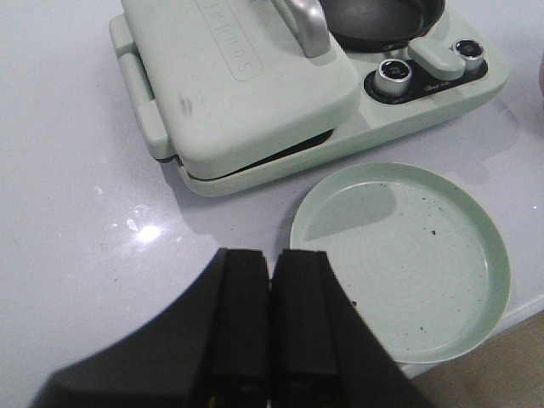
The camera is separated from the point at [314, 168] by 17.0 in.
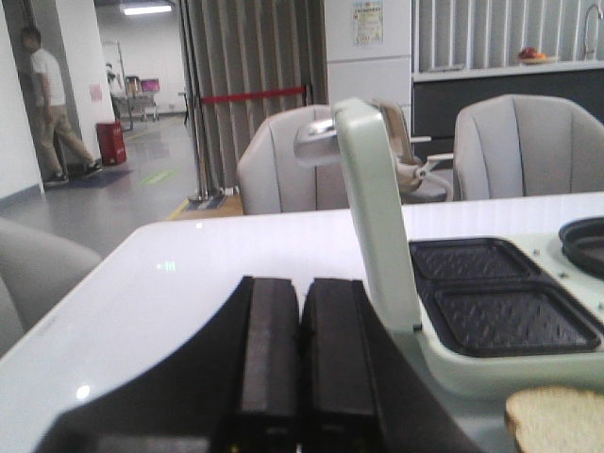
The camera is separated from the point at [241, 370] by 3.2 in.
